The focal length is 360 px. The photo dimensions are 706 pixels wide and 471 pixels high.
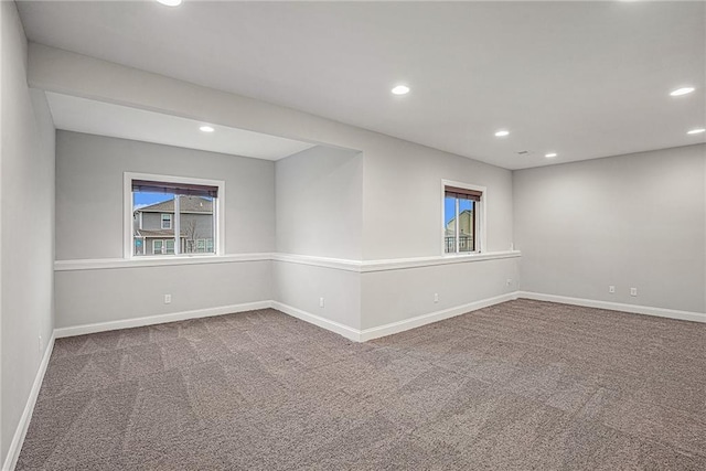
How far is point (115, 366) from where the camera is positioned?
133 inches

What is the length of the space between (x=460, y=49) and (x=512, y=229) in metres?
5.32

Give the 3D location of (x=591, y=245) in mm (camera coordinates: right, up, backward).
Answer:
(4070, -169, -6086)

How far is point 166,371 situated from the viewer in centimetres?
330

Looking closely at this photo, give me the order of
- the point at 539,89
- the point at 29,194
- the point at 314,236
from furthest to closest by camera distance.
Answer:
the point at 314,236 → the point at 539,89 → the point at 29,194

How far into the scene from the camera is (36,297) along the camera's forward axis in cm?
289

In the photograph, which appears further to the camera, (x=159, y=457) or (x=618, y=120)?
(x=618, y=120)

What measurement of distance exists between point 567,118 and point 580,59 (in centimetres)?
154

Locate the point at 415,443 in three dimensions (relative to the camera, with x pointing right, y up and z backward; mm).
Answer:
(382, -1277, -2188)

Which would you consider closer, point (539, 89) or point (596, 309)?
point (539, 89)

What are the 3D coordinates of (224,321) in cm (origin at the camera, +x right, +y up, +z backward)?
(-183, -123, -509)

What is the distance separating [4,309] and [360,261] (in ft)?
10.2

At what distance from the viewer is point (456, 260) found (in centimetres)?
549

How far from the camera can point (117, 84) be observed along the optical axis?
272 cm

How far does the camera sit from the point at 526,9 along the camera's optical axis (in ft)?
6.64

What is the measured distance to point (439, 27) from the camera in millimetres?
2217

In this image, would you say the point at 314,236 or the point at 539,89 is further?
the point at 314,236

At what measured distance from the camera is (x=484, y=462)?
2010 mm

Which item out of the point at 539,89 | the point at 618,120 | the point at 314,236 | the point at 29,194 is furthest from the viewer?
the point at 314,236

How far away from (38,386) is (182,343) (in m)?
1.38

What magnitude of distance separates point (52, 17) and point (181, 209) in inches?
138

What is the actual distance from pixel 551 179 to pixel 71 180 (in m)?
7.44

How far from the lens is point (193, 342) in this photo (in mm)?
4137
